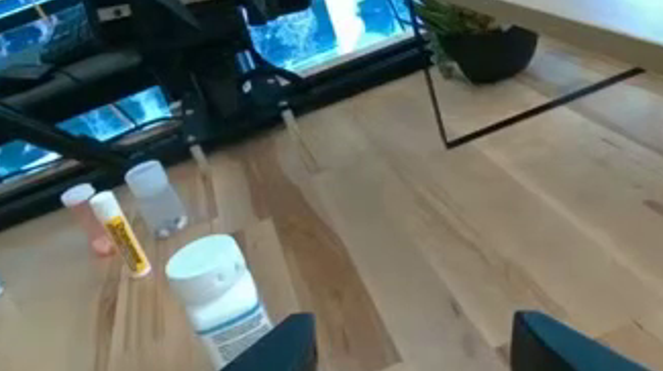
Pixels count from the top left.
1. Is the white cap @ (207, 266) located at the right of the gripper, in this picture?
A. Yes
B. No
B
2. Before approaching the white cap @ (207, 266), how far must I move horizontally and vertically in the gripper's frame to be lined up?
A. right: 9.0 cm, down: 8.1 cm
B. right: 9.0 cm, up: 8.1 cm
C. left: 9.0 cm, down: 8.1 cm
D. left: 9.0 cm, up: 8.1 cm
C
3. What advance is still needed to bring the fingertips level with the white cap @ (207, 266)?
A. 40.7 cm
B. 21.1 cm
B
